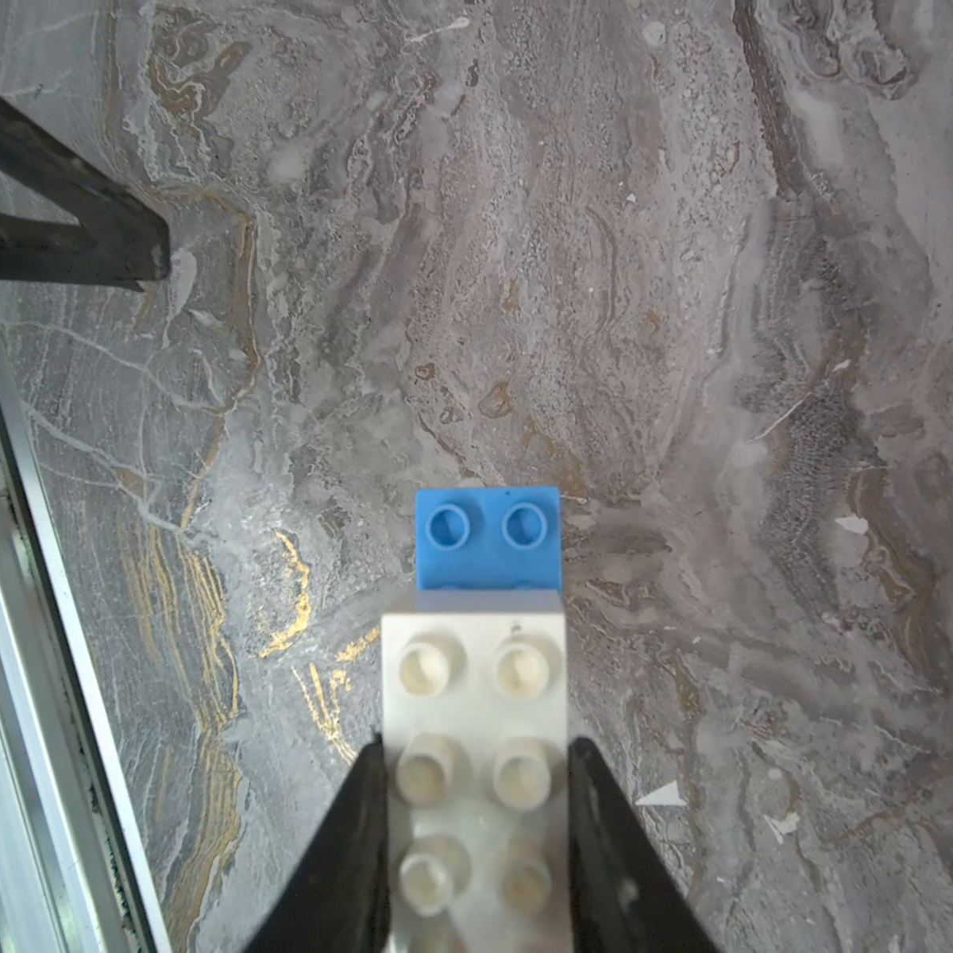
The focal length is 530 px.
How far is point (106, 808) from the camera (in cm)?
23.9
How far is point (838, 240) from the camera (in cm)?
22.7
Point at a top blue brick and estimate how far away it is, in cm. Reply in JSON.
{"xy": [488, 534], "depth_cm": 10.6}
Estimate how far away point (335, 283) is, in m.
0.239
